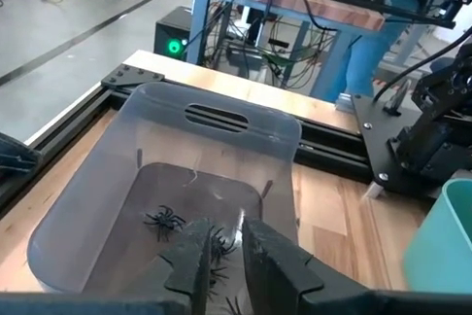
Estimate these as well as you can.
Still short of the dark bin at (180, 165) after the jaws advance 3.7 in straight ahead? Yes or no?
Yes.
Which way is the dark bin at (180, 165) from the gripper, left or right?
left
